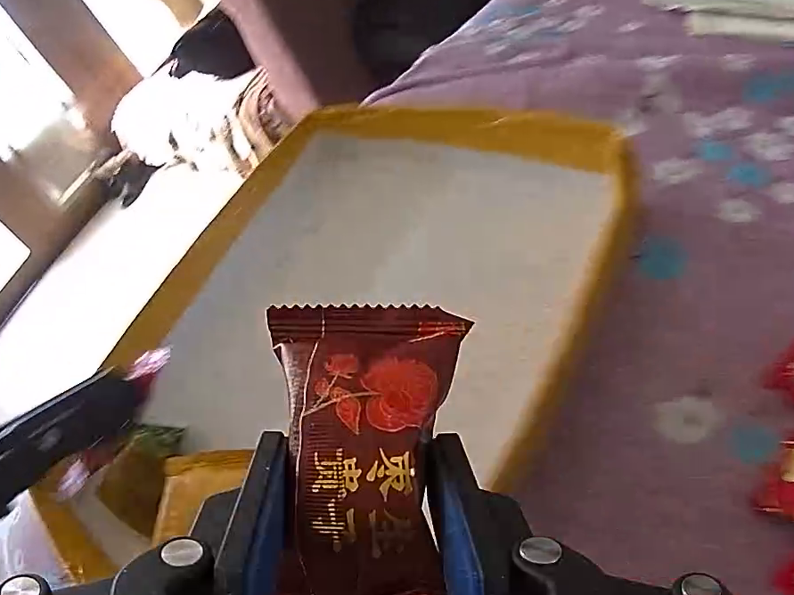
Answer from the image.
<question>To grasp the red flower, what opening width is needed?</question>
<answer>About 0.6 inches</answer>
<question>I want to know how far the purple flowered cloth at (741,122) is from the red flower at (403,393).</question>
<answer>About 11.3 inches</answer>
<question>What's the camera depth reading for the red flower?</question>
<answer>About 4.5 inches</answer>
